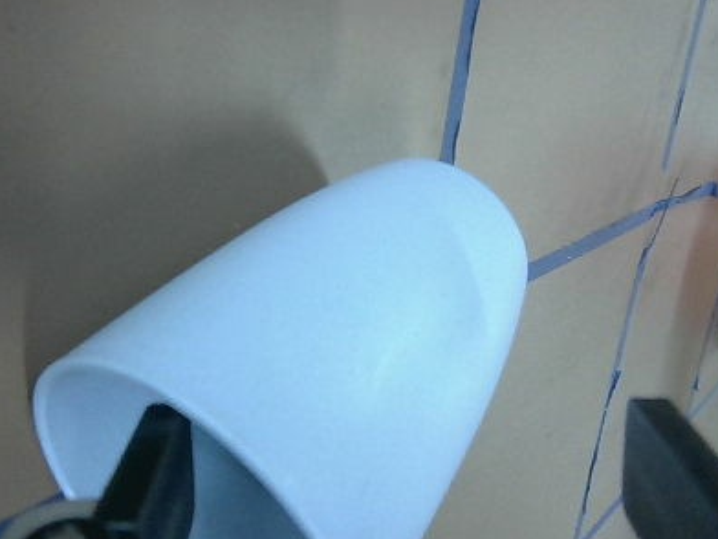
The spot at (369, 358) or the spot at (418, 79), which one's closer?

the spot at (369, 358)

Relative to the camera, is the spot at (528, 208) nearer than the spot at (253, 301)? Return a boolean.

false

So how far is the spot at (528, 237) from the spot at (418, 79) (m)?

around 0.125 m

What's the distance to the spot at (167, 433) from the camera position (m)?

around 0.136 m

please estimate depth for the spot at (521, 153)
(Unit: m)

around 0.334 m

